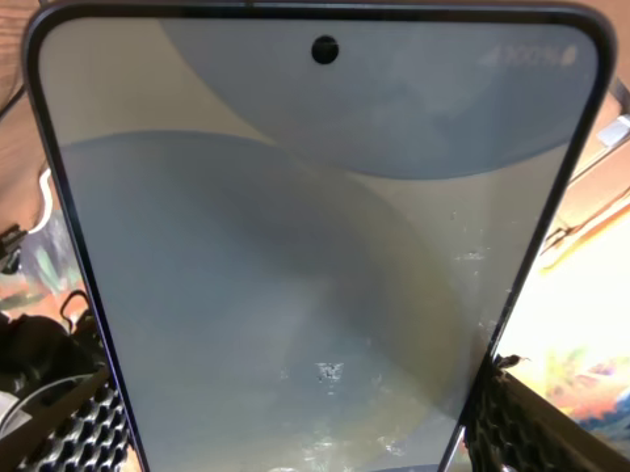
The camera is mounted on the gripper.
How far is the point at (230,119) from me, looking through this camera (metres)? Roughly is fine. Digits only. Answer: 0.06
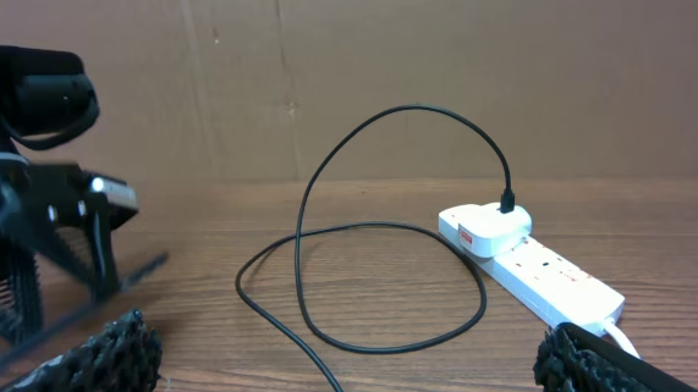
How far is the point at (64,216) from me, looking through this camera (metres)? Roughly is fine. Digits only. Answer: 0.27
